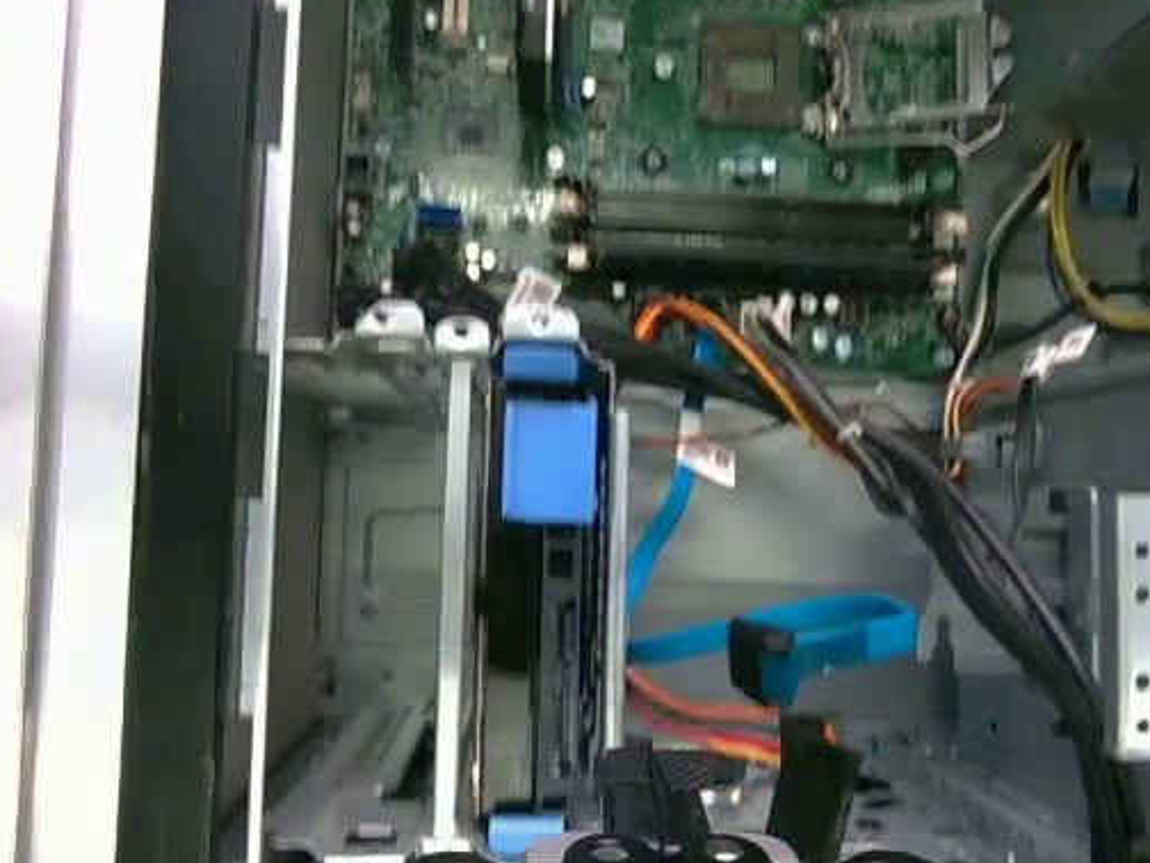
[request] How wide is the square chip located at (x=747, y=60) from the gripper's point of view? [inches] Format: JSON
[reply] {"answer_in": 1.6}
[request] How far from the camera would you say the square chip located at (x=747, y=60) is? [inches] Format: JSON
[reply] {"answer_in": 14.2}
